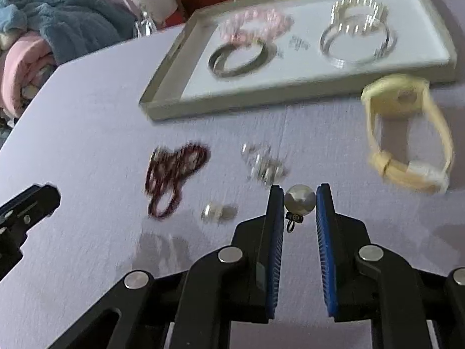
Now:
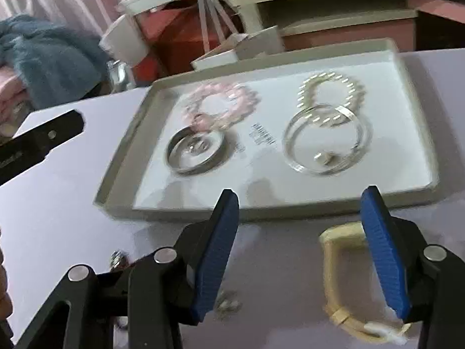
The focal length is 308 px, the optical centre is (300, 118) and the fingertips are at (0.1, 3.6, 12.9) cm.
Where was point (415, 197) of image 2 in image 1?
[437, 74]
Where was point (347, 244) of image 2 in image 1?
[384, 103]
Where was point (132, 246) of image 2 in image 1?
[174, 140]
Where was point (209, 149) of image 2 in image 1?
[251, 56]
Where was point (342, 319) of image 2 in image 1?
[384, 164]
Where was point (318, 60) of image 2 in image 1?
out of view
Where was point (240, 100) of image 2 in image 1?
[277, 20]
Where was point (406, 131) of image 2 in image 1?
[427, 35]
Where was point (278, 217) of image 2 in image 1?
[318, 97]
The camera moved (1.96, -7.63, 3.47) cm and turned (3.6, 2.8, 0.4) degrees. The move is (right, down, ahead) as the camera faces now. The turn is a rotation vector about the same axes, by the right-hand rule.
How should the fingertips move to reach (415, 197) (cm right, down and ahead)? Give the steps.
Match in image 1: (437, 74)
Lens distortion: too large to triangulate
Depth by eye ~ 19.6 cm
Right of the camera ~ 7.9 cm
Down from the camera ~ 5.5 cm
Offset = (right, down, depth) - fingertips = (7.9, 5.5, 19.6) - (0.1, 3.6, 12.9) = (7.8, 1.9, 6.7) cm
Between the fingers? no
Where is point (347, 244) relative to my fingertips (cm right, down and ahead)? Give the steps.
Match in image 1: (384, 103)
Lens distortion: too large to triangulate
Depth by eye ~ 17.8 cm
Right of the camera ~ 2.9 cm
Down from the camera ~ 7.8 cm
Offset = (right, down, depth) - fingertips = (2.9, 7.8, 17.8) - (0.1, 3.6, 12.9) = (2.8, 4.2, 4.9) cm
Between the fingers? no
